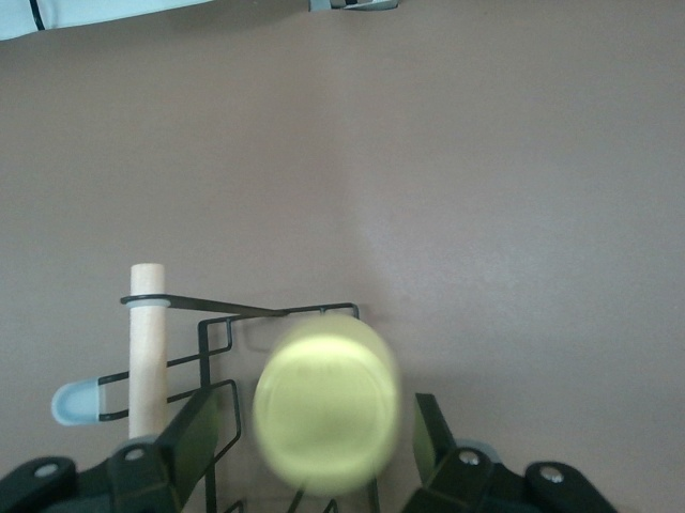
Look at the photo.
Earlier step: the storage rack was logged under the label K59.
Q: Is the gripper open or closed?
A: It is open.
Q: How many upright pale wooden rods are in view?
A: There is one upright pale wooden rod.
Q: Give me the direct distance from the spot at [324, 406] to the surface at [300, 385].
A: My estimate is 1.3 centimeters.
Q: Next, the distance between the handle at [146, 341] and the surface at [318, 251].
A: They're about 19.2 centimeters apart.
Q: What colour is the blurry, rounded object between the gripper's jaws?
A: It is yellow-green.
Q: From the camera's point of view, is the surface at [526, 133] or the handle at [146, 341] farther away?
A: Farther: the surface at [526, 133]
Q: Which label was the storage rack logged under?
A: The storage rack was logged under the label K59.
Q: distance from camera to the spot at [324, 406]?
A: Estimated at 16.1 centimeters.
